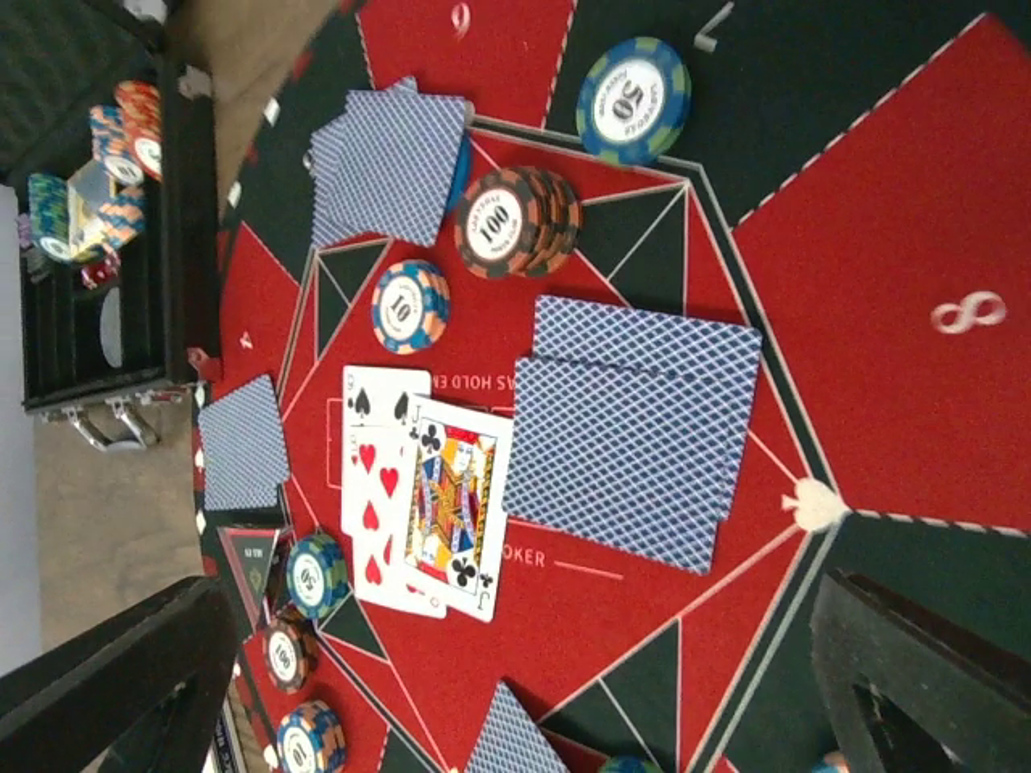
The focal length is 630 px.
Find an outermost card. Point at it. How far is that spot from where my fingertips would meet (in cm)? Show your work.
Where the fingertips would meet: at (522, 613), depth ≈ 9.5 cm
Outermost card: at (448, 540), depth ≈ 27.1 cm
Forward = object depth − fingertip depth = 27.1 − 9.5 = 17.6 cm
Right of the fingertips ≈ -2.9 cm
Down from the fingertips ≈ 3.2 cm
Total distance = √(forward² + right² + down²) = √(17.6² + (-2.9)² + 3.2²) = 18.1 cm
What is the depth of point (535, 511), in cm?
24.4
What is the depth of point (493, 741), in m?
0.257
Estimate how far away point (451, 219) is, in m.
0.271
